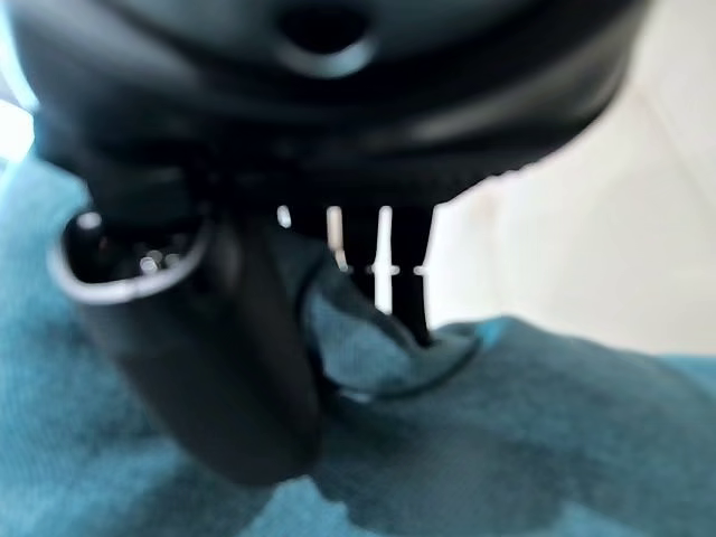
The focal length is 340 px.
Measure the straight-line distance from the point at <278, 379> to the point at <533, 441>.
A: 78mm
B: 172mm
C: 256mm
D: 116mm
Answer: A
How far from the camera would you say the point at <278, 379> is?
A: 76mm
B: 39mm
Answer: A
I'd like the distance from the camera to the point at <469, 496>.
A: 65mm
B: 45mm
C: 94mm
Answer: C
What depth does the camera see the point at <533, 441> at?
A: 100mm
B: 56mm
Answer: A
